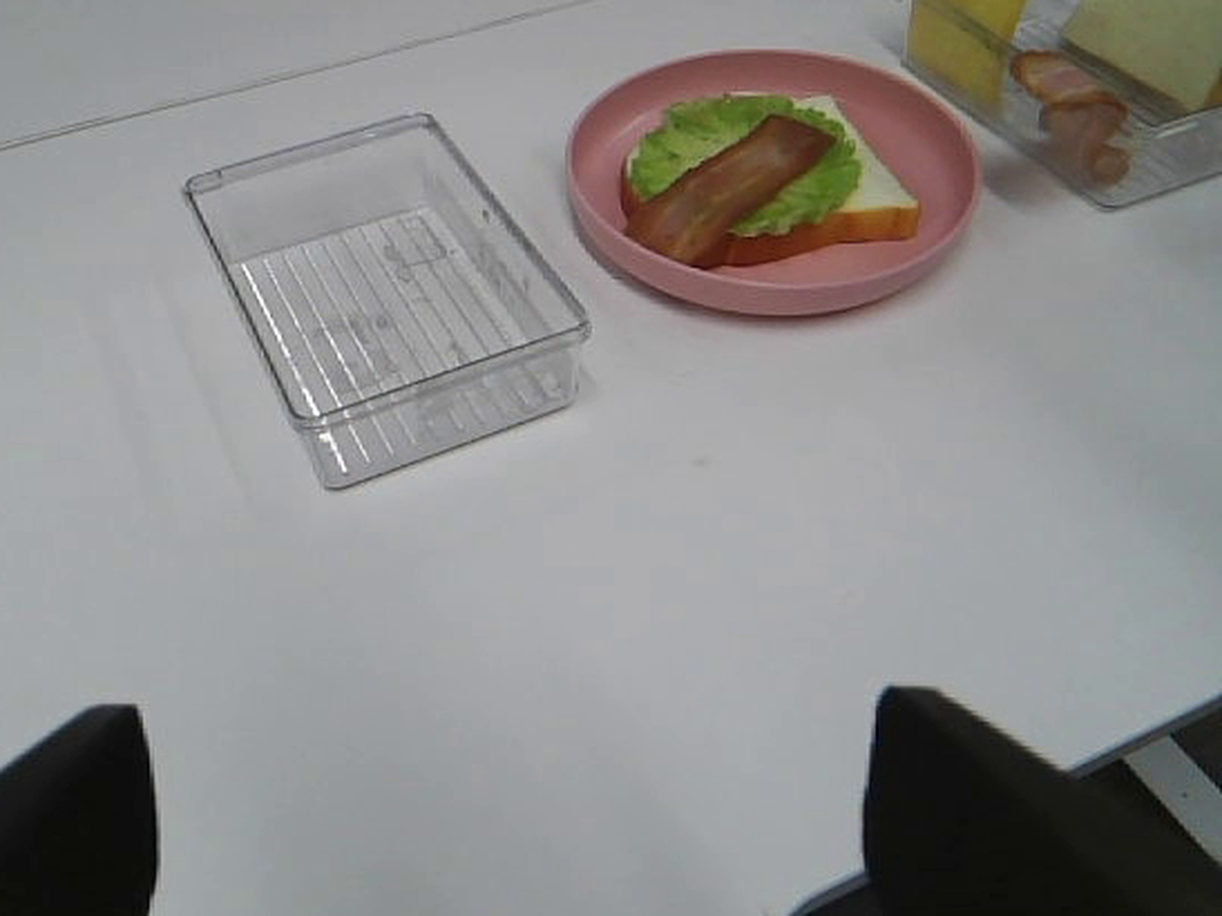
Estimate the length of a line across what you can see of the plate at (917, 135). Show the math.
True size ≈ 20.3 cm
Edge pixels: (568, 183), (979, 183)
Size in pixels = 979 - 568 = 411 px
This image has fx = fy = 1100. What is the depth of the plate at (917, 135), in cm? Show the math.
Distance = focal length × true size / size in pixels = 1100 × 20.3 / 411 = 54.3 cm
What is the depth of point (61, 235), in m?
0.595
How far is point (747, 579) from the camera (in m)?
0.430
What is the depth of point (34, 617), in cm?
43.1
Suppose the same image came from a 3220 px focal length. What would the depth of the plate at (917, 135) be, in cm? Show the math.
Distance = focal length × true size / size in pixels = 3220 × 20.3 / 411 = 159.0 cm
